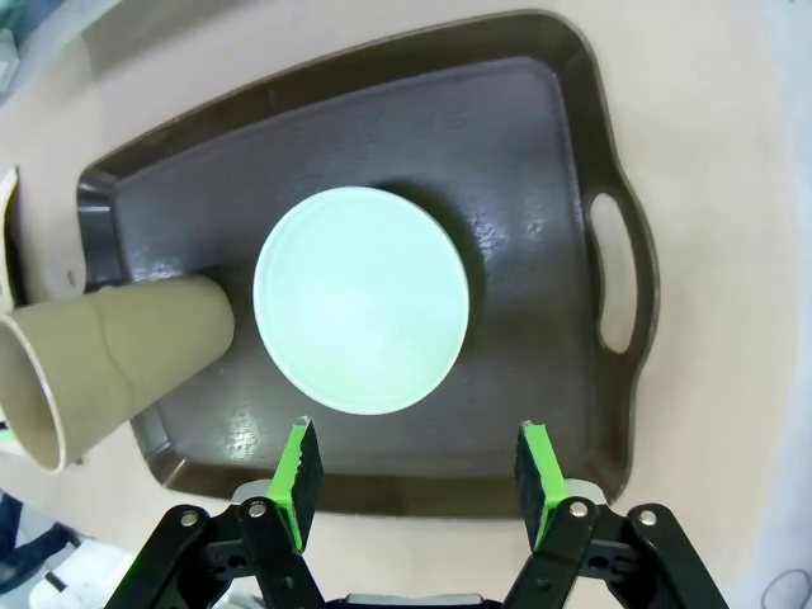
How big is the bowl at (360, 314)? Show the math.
Physical size ≈ 11.5 cm
Edges: (360, 187), (360, 414)
Size in pixels = 414 - 187 = 227 px
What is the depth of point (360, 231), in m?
0.240
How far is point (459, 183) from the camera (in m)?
0.250
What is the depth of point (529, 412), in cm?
27.3
